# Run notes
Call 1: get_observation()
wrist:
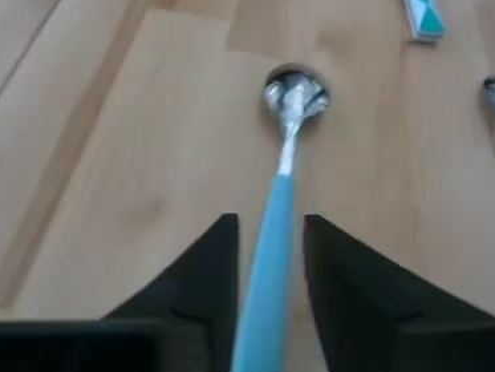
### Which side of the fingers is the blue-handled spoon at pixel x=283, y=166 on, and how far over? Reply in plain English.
0.4 inches right, roughly.

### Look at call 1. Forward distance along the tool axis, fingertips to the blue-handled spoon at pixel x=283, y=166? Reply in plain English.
Estimated 2.5 inches.

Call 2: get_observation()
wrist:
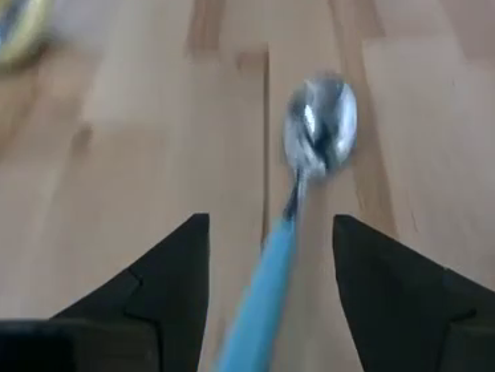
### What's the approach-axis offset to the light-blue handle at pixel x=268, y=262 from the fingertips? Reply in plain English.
Estimated 1.0 inches.

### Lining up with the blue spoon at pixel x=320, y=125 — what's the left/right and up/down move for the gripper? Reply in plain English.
Slide 0.9 inches right and 0.4 inches up.

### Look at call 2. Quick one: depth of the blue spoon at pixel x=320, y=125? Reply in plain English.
Depth: 6.5 inches.

